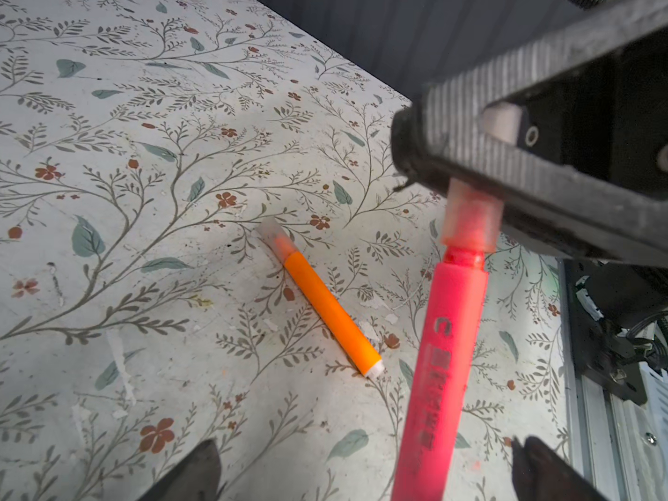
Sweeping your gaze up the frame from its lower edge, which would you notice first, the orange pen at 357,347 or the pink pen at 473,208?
the orange pen
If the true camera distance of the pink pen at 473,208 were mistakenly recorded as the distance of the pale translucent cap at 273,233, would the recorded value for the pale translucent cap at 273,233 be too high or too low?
too low
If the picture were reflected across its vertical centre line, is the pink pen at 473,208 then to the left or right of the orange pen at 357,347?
left
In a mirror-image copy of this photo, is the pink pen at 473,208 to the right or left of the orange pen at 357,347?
left
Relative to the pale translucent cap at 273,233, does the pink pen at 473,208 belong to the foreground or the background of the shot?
the foreground
